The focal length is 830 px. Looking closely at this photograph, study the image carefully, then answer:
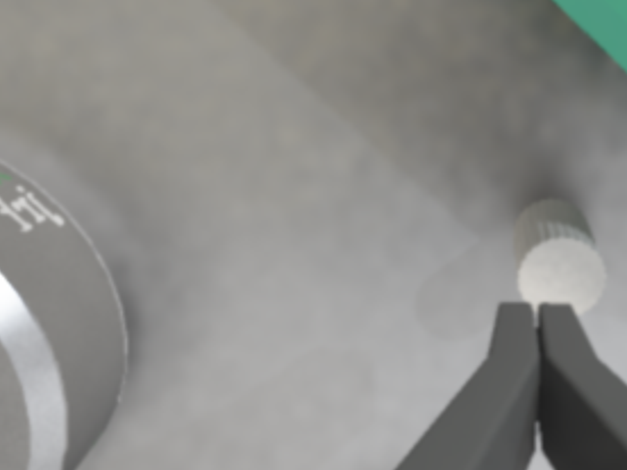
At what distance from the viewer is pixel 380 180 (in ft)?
0.546

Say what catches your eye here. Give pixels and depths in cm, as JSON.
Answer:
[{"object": "cap", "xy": [557, 255], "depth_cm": 14.2}]

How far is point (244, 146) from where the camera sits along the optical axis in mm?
169

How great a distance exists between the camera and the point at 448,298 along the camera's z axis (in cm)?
17.3

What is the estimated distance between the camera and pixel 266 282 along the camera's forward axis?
0.586ft

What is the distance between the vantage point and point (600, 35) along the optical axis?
111 mm
